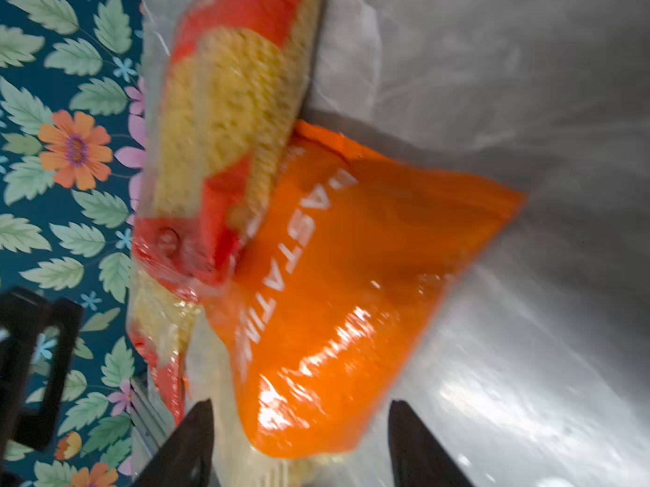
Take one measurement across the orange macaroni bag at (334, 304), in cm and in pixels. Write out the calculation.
Physical size ≈ 15.7 cm
Opposite edges: (258, 450), (408, 166)
Size in pixels = sqrt((408 - 258)^2 + (450 - 166)^2) = 321 px
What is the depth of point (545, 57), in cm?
12.3
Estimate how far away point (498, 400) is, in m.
0.140
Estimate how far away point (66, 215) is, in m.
0.461
